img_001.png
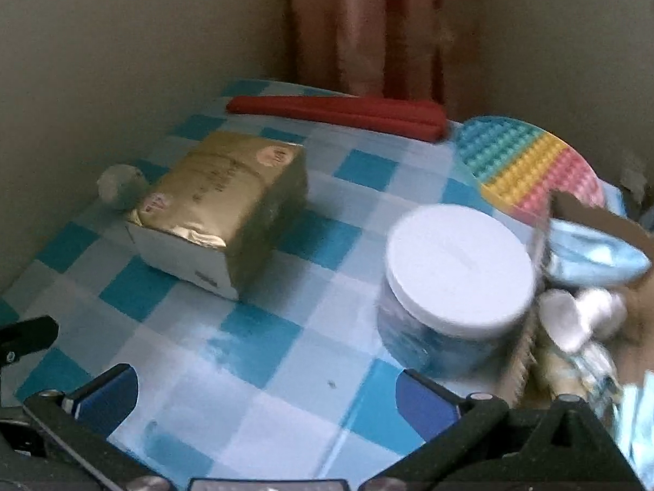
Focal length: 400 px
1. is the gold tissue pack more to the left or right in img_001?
left
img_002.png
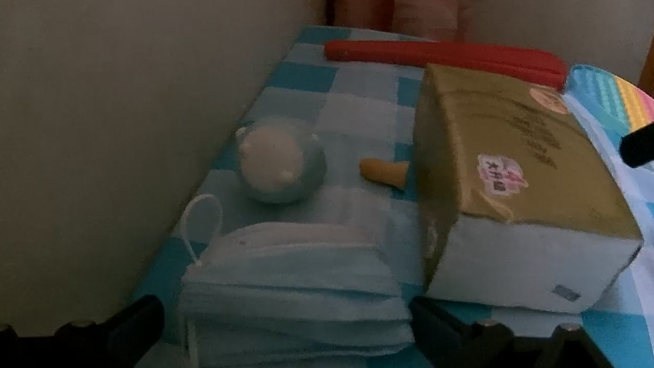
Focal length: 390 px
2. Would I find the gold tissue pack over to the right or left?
right
